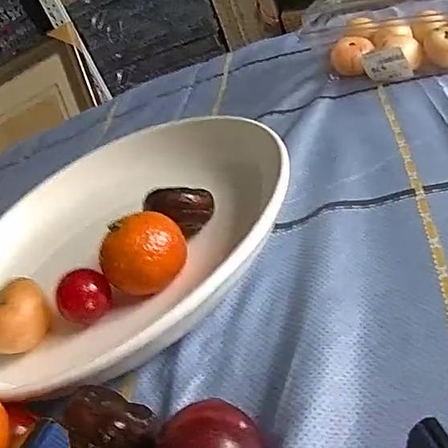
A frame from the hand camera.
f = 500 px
Query: Moving sideways at a steady speed, the bowl @ x=53, y=233 would exit the picture quickest by heading which way, right or left?
Result: Left.
Query: If the picture were rotated 90 degrees clockwise, would the dark fruit @ x=192, y=207 appear below or above the small red fruit @ x=85, y=298?
Result: Below.
Query: Which one, the small red fruit @ x=85, y=298 or the dark fruit @ x=192, y=207, is not the leftmost of the two?
Result: The dark fruit.
